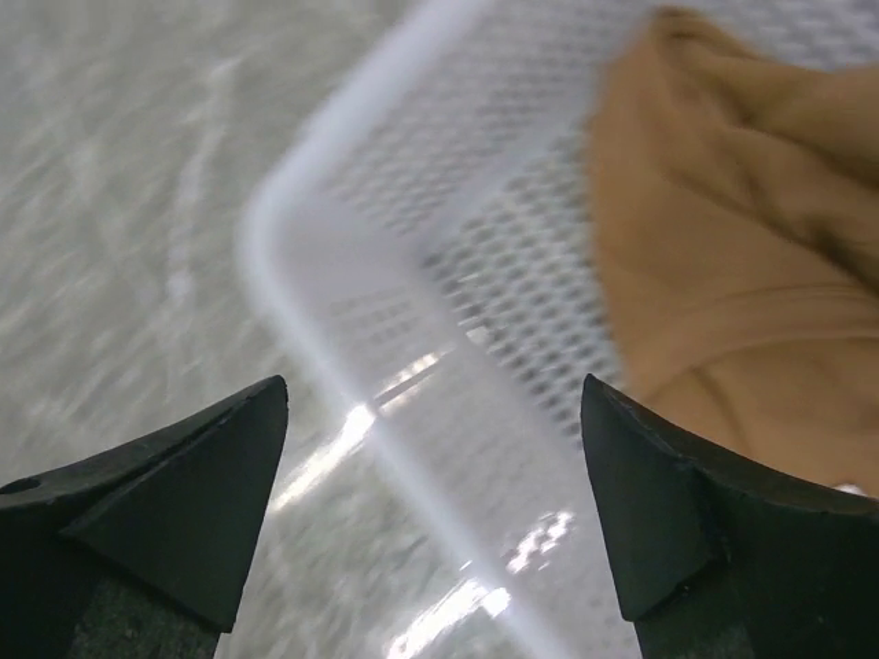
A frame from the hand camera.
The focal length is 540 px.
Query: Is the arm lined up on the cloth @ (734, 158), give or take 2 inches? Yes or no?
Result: No.
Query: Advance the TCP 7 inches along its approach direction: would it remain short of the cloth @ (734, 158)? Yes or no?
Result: No.
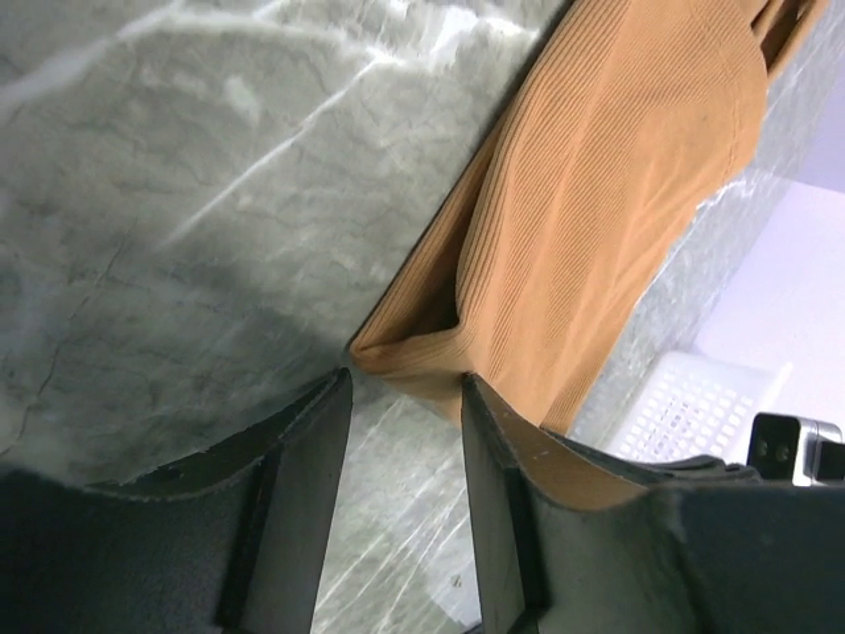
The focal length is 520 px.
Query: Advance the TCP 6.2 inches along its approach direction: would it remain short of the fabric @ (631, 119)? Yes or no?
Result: No.
